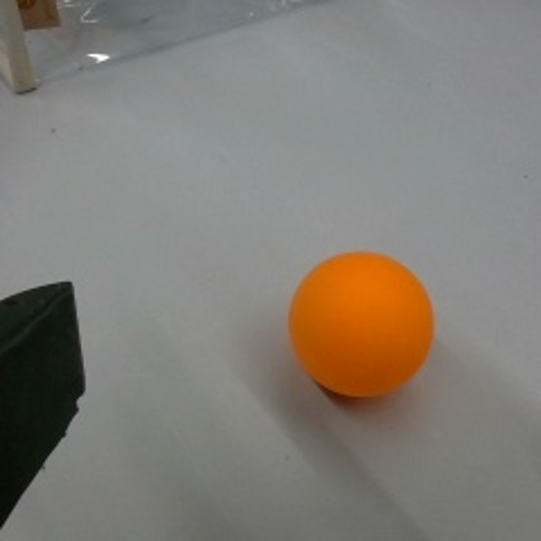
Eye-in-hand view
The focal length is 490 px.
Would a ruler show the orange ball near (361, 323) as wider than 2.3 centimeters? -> Yes
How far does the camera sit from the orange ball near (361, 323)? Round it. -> 5 inches
